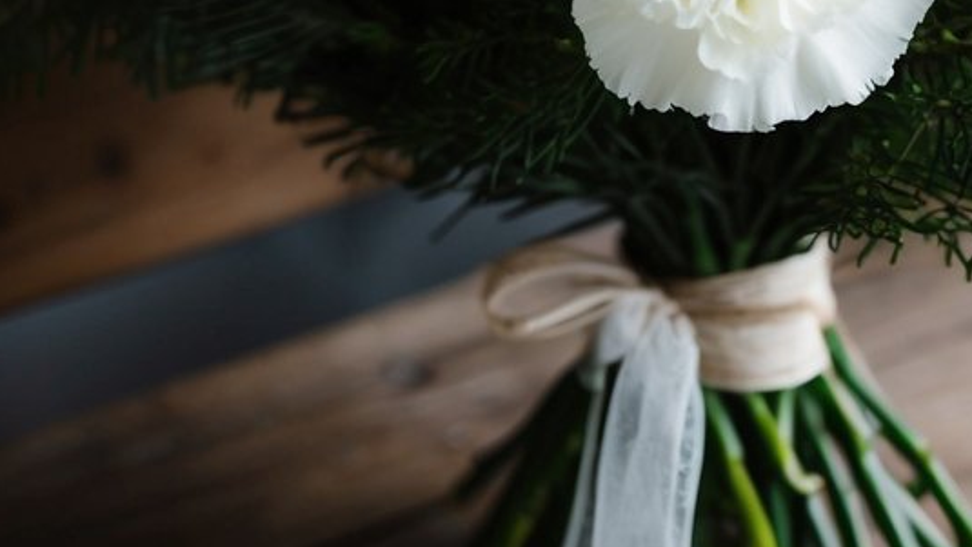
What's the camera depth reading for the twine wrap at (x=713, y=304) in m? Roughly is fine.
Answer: 0.73
